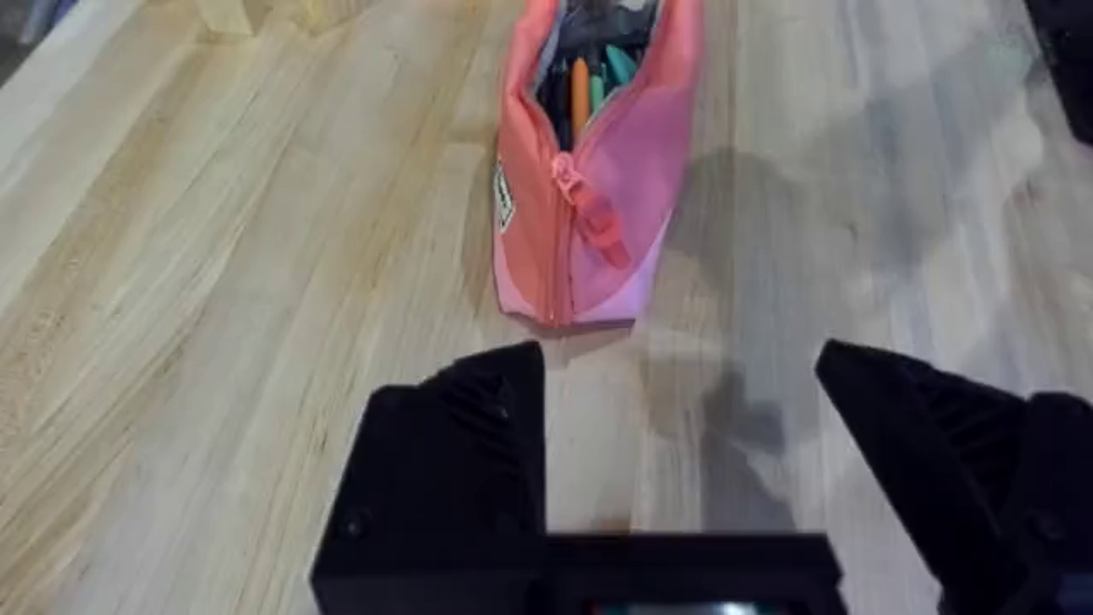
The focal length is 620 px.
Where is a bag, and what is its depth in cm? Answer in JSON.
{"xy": [586, 199], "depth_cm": 26.4}
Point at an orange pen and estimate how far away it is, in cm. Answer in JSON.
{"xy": [578, 91], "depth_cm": 35.3}
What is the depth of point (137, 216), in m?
0.34
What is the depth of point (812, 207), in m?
0.39
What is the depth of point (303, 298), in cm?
32.5
